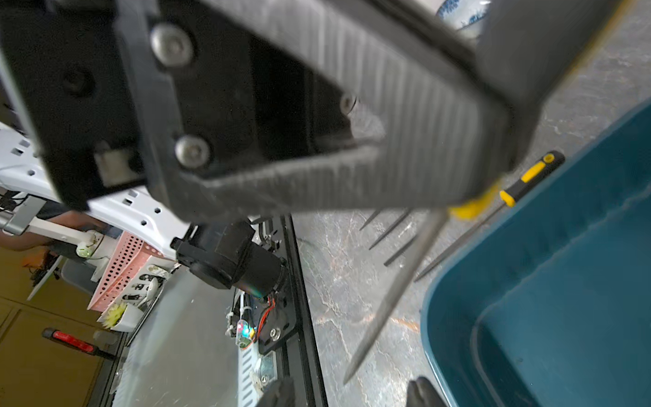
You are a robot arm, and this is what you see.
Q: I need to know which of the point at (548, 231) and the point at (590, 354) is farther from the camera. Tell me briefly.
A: Looks like the point at (548, 231).
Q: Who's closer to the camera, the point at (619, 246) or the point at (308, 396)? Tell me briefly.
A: The nearer one is the point at (619, 246).
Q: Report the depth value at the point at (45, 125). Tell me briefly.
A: Maybe 2.9 inches.
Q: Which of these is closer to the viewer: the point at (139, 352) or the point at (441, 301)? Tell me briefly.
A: It's the point at (441, 301).
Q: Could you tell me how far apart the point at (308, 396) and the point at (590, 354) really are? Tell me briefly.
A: Best guess: 10.1 inches.
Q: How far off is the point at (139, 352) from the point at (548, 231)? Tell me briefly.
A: That's roughly 30.5 inches.
